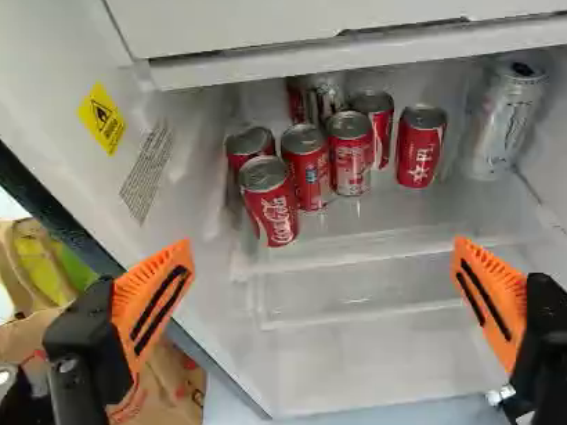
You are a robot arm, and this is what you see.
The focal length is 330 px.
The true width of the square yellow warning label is 2.9 centimetres.
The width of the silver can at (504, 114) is 6.6 centimetres.
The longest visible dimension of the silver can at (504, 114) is 15.4 centimetres.
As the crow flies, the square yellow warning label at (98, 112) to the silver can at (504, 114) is 38.3 centimetres.
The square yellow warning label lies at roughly 18.0 centimetres from the camera.
